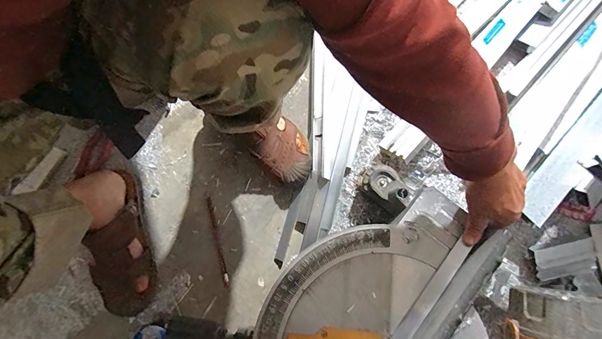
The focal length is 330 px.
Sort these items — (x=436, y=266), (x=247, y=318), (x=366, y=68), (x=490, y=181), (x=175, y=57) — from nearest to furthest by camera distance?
(x=175, y=57) < (x=366, y=68) < (x=490, y=181) < (x=436, y=266) < (x=247, y=318)

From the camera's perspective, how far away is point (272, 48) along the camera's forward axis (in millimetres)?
230

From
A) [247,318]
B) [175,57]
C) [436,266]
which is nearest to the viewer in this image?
[175,57]

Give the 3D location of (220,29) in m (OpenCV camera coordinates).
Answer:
(-0.049, -0.085, 0.202)

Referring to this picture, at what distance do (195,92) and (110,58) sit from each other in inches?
3.89

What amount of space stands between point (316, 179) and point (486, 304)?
34.8 centimetres

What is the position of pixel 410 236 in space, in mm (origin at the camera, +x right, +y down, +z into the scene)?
(163, 100, 489)

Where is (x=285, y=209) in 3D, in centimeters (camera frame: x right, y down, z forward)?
(-3.0, 7.8, 65.5)

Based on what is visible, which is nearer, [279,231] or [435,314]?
[435,314]

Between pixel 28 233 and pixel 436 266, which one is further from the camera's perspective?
pixel 436 266

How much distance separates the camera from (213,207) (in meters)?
0.660

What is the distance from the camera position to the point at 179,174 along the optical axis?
681mm

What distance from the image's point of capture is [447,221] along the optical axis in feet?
1.608

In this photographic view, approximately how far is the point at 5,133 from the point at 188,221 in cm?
34.3

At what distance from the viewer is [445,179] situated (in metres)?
0.636

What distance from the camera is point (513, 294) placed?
31.2 centimetres

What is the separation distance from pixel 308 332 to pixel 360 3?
429 mm

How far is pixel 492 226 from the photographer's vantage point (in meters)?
0.458

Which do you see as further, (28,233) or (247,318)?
(247,318)

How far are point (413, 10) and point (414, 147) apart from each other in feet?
1.500

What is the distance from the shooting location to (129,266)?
593 mm

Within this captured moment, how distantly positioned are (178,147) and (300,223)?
11.65 inches

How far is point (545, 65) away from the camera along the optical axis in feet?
2.061
